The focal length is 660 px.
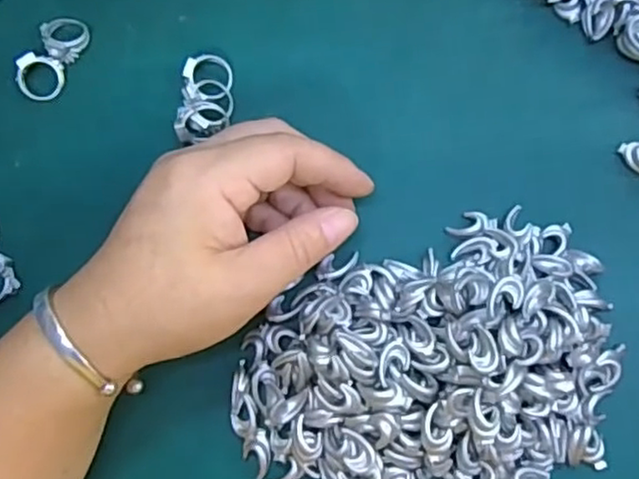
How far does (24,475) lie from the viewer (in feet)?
0.797

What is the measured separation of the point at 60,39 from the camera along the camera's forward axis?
0.314 m

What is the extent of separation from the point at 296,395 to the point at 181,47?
6.69 inches

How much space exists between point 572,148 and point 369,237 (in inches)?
3.91

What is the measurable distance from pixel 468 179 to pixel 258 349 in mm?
119

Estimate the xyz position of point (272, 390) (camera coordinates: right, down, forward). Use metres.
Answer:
(-0.020, 0.065, 0.284)

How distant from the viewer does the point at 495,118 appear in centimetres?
29.5

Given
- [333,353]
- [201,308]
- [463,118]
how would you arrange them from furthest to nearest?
1. [463,118]
2. [333,353]
3. [201,308]

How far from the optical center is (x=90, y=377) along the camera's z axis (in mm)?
242

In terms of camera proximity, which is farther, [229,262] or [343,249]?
[343,249]

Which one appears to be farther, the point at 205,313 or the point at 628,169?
the point at 628,169

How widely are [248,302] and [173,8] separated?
0.525ft

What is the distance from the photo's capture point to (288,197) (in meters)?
0.283

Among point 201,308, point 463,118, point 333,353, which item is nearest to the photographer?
point 201,308

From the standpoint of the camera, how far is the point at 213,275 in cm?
23.6

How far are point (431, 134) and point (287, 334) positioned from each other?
111mm

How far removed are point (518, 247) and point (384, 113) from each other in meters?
0.087

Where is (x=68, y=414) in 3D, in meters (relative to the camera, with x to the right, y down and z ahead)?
(-0.091, 0.064, 0.244)

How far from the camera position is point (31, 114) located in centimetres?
31.7

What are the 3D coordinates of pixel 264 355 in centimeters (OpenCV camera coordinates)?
(-2.3, 5.0, 28.6)

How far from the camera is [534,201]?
0.941 feet

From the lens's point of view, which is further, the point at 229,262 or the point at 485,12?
the point at 485,12

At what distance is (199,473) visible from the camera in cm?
28.6
